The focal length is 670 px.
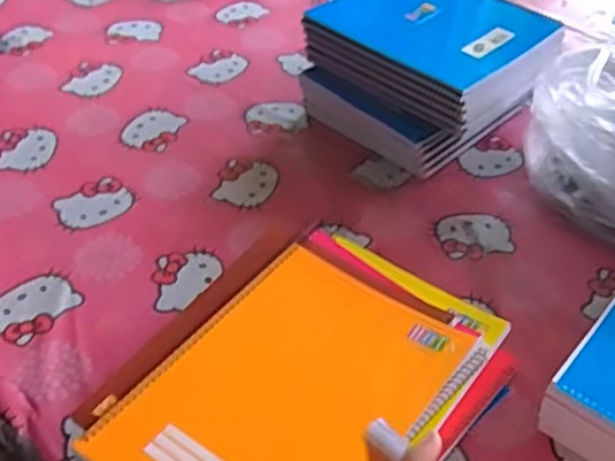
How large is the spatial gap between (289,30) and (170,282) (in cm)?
52.2

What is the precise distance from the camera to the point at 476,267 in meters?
0.686

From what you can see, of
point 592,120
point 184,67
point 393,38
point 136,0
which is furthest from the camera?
point 136,0

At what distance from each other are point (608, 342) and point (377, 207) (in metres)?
0.315

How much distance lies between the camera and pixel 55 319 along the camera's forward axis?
686 mm

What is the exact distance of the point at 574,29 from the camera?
104.3 cm

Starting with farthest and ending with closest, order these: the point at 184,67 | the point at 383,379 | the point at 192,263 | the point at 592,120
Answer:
the point at 184,67 → the point at 192,263 → the point at 592,120 → the point at 383,379

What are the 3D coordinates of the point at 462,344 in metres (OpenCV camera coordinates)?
(0.130, 0.095, 0.542)

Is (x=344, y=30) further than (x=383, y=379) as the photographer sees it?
Yes

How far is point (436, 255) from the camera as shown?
0.701 meters

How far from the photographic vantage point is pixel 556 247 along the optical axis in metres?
0.695

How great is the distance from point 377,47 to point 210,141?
0.778ft

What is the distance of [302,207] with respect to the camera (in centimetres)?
77.7

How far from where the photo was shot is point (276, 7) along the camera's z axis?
114.4 cm

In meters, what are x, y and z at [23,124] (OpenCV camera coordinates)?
(-0.349, -0.129, 0.937)

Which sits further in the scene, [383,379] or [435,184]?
[435,184]

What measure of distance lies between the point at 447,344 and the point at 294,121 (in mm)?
448

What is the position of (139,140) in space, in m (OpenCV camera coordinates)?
(-0.200, -0.108, 0.890)

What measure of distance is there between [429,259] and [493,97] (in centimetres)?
20.3

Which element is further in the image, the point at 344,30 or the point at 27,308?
the point at 344,30

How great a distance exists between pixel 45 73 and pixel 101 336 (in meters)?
0.499

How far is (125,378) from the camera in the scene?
0.558 m

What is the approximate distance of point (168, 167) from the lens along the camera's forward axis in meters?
0.851
